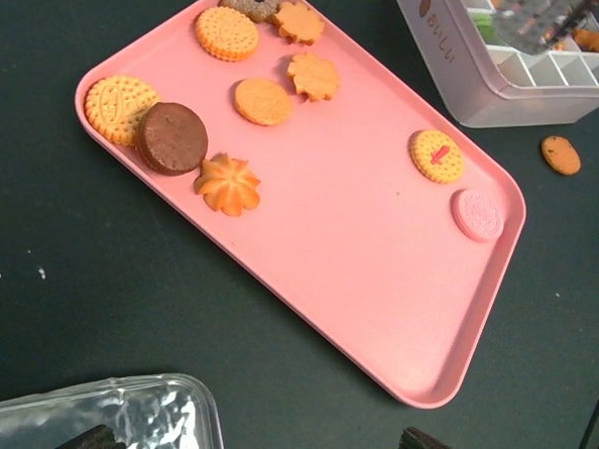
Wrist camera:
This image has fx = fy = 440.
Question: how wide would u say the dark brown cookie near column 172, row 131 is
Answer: My estimate is 4.3 cm.

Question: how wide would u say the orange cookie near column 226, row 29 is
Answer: My estimate is 4.8 cm.

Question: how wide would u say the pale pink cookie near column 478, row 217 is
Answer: My estimate is 4.5 cm.

